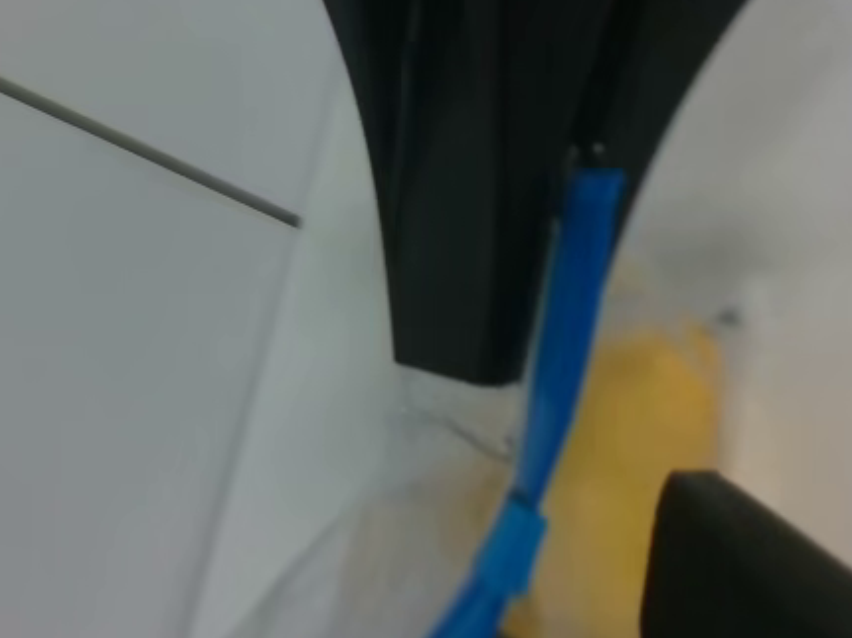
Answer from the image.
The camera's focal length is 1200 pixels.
(1) How far do the fingertips need to slide left or right to match up with the blue strip at x=562, y=324? A rough figure will do.
Solution: right: 3 centimeters
(2) find the forward offset of the blue strip at x=562, y=324 from the fingertips along the gripper's axis
A rough figure will do.
Solution: 5 centimeters
